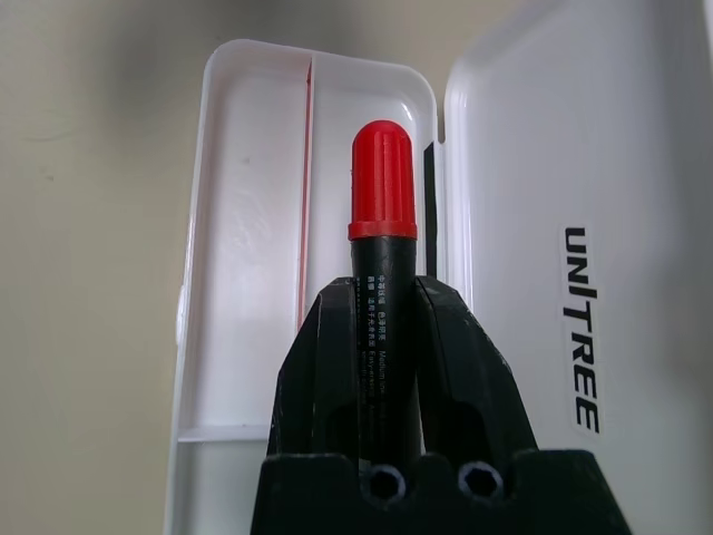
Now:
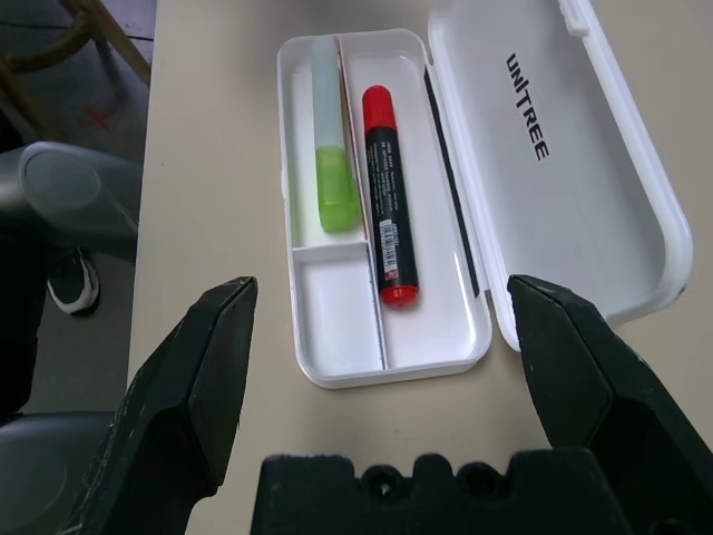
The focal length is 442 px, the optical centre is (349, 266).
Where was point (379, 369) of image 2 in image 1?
out of view
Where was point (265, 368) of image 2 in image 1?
out of view
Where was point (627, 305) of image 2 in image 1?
out of view
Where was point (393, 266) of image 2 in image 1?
hidden
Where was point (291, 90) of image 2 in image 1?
[222, 127]
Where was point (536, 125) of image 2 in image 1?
[590, 371]
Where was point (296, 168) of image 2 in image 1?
[210, 272]
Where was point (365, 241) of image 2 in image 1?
hidden
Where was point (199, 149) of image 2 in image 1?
[53, 206]
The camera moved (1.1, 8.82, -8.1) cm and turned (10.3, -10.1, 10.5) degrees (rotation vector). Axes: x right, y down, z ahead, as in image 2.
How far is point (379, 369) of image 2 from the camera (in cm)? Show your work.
Same point in image 1: out of view, so can't triangulate
Estimated depth: about 19.3 cm
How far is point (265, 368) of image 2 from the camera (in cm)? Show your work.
Same point in image 1: out of view, so can't triangulate
Estimated depth: about 19.7 cm
